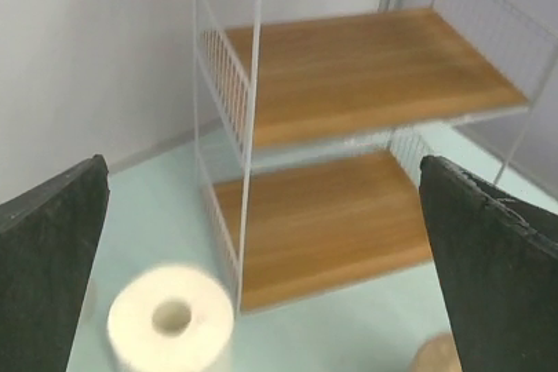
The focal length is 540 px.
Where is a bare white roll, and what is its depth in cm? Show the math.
Position in the image: (170, 321)
Endpoints: (110, 343), (229, 343)
Apparent size = 229 - 110 = 119 px
Actual size: about 10.2 cm
Depth = focal length * actual size / apparent size = 540 * 10.2 / 119 = 46.3 cm
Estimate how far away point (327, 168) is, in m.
0.78
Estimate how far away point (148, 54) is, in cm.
70.9
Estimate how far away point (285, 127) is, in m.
0.47
